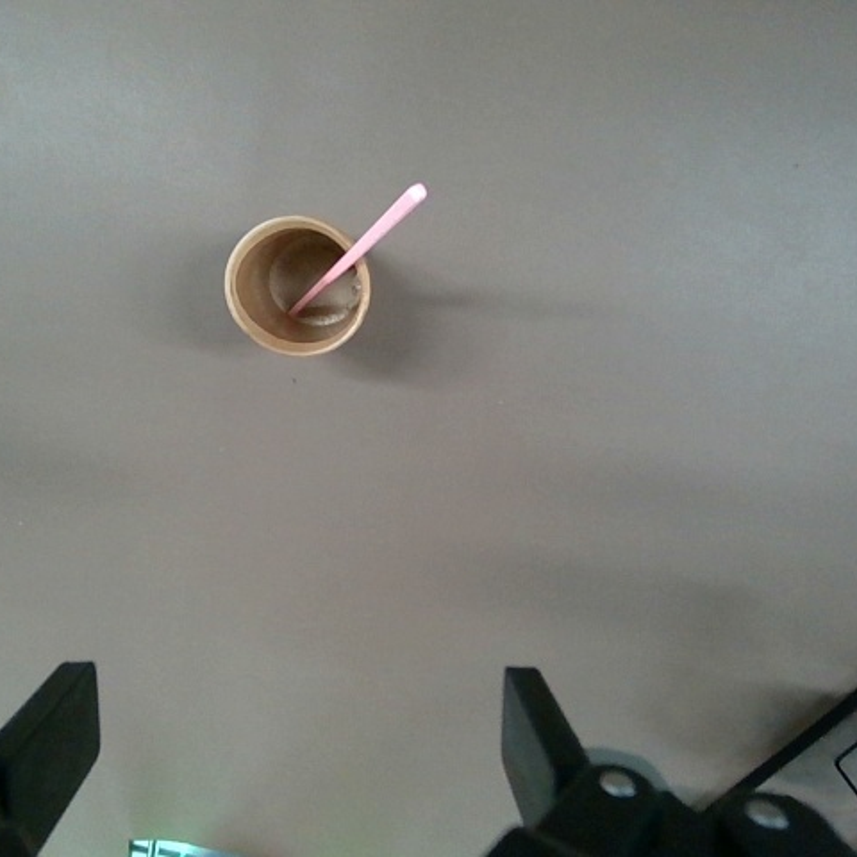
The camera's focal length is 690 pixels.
Pointing the TCP at the tan cup means moving it in the image up.
For the fingertips to be even with the tan cup, the arm must advance 30.5 centimeters.
The tan cup is positioned to the gripper's left.
